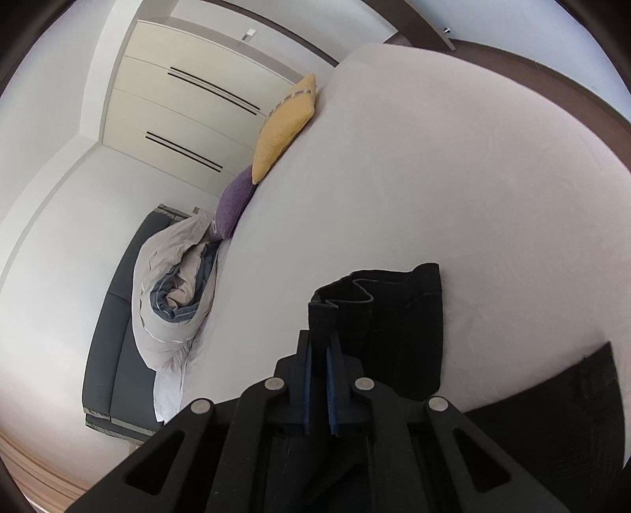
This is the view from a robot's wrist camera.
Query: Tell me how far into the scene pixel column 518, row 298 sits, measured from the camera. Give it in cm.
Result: That's 14.0 cm.
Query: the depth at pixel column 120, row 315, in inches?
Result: It's 50.3 in away.
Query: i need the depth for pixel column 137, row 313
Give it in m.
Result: It's roughly 0.757 m from the lens.
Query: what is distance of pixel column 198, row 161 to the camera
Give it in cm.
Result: Somewhere near 232.1 cm.
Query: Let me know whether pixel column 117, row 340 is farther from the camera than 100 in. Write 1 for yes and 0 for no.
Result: 0
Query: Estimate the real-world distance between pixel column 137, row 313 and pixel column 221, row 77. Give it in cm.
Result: Approximately 221.8 cm.
